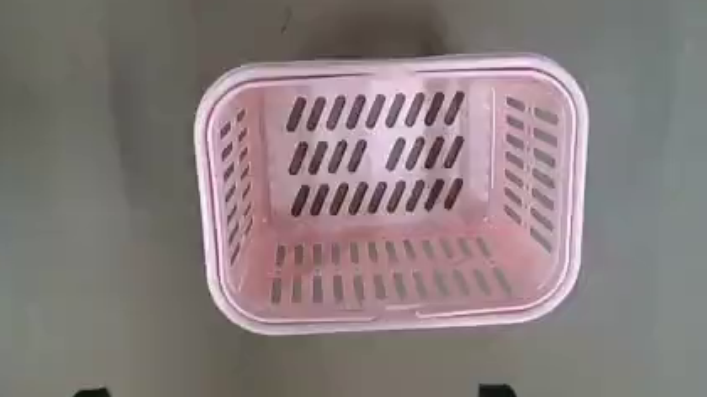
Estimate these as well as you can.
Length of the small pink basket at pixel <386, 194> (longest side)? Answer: Roughly 27.3 centimetres.
